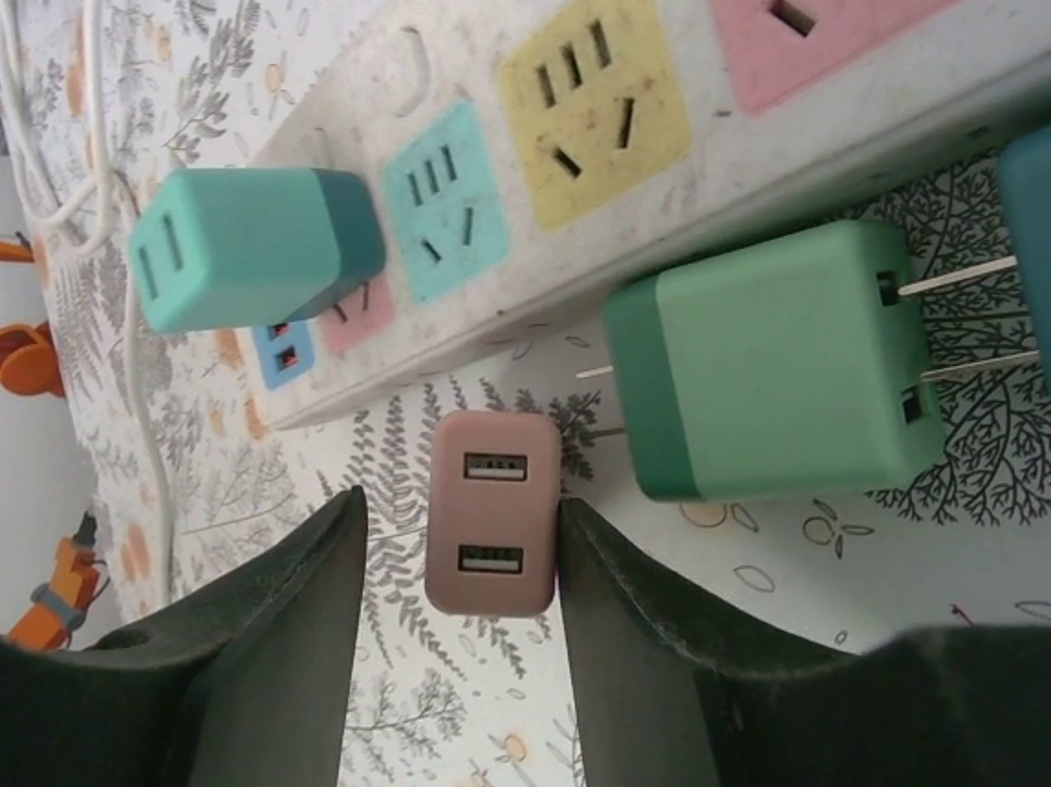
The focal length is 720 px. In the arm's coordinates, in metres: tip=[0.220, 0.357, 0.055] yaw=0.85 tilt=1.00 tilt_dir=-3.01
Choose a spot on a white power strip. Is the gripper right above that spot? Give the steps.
White power strip: pixel (594, 150)
Going straight down, the gripper lands at: (460, 514)
Gap right in the picture ≈ 0.021 m
Gap up in the picture ≈ 0.070 m
Picture right, in the arm's axes = (cos(yaw), sin(yaw)) = (cos(0.85), sin(0.85)) = (0.660, 0.751)
Picture up, in the arm's axes = (-sin(yaw), cos(yaw)) = (-0.751, 0.660)
Move = gap right × picture right + gap up × picture up = 0.021 × (0.660, 0.751) + 0.070 × (-0.751, 0.660) = (-0.039, 0.062) m
Goal = tip + move = (0.220, 0.357) + (-0.039, 0.062) = (0.181, 0.419) m
Distance to move = √((-0.039)² + 0.062²) = 0.073 m
Lined up (within 0.02 m)? 0.073 ≥ 0.02, so no
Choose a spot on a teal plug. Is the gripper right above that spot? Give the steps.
Teal plug: pixel (235, 246)
Going straight down, the gripper lands at: (460, 514)
Gap right in the picture ≈ -0.040 m
Gap up in the picture ≈ 0.053 m
Picture right, in the arm's axes = (cos(yaw), sin(yaw)) = (cos(0.85), sin(0.85)) = (0.660, 0.751)
Picture up, in the arm's axes = (-sin(yaw), cos(yaw)) = (-0.751, 0.660)
Move = gap right × picture right + gap up × picture up = -0.040 × (0.660, 0.751) + 0.053 × (-0.751, 0.660) = (-0.066, 0.005) m
Goal = tip + move = (0.220, 0.357) + (-0.066, 0.005) = (0.154, 0.362) m
Distance to move = √((-0.066)² + 0.005²) = 0.066 m
Lined up (within 0.02 m)? 0.066 ≥ 0.02, so no
